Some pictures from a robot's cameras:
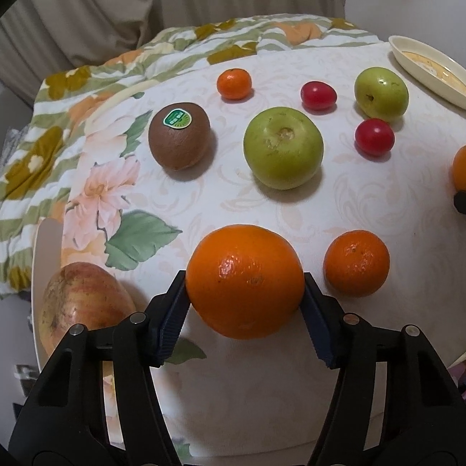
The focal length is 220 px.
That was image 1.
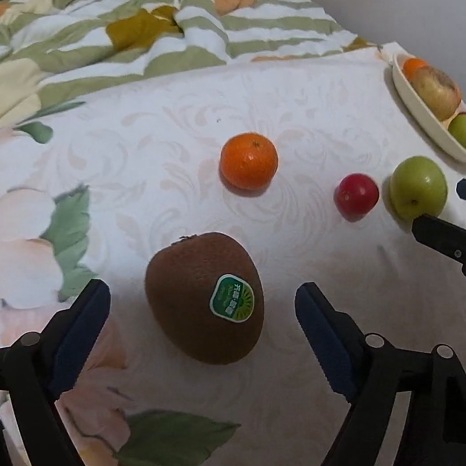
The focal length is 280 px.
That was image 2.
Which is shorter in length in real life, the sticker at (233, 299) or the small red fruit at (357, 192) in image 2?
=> The sticker
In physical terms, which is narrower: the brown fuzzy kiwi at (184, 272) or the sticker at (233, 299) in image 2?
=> The sticker
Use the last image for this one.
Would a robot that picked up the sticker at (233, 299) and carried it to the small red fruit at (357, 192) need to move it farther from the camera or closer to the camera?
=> Farther
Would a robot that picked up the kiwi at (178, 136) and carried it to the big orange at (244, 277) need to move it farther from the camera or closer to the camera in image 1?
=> Closer
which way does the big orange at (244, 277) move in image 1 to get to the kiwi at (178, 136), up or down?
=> Up
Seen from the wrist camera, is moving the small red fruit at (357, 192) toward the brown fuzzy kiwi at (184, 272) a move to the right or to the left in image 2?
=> Left
